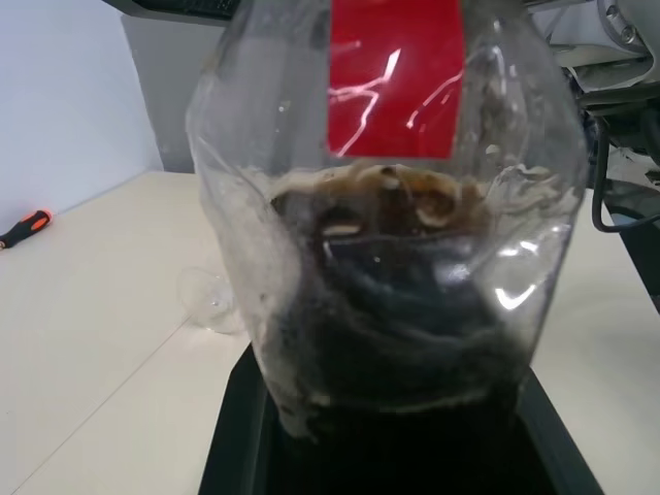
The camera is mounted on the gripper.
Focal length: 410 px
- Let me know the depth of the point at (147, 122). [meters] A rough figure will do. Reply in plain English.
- Measured from the camera, the point at (147, 122) is 0.82 m away.
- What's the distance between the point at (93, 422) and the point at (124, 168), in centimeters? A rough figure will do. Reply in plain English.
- The point at (93, 422) and the point at (124, 168) sit about 60 cm from each other.
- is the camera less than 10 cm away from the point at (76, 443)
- no
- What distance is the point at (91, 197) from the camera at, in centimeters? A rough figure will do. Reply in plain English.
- Relative to the camera, the point at (91, 197) sits at a depth of 73 cm.
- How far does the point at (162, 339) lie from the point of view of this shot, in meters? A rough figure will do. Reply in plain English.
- From the lens, the point at (162, 339) is about 0.37 m away.
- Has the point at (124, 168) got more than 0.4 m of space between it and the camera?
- yes
